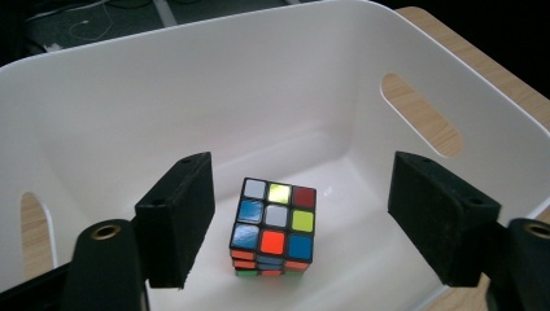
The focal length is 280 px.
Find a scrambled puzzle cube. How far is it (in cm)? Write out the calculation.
Position in the image: (274, 227)
Opposite edges: (234, 225), (313, 232)
Size in pixels = √((313 - 234)² + (232 - 225)²) = 79 px
True size ≈ 5.4 cm
Depth = focal length × true size / size in pixels = 280 × 5.4 / 79 = 19.1 cm
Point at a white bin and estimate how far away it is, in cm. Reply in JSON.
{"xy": [249, 87], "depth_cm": 22.9}
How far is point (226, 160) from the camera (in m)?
0.28
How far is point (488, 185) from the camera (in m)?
0.18
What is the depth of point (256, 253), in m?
0.18
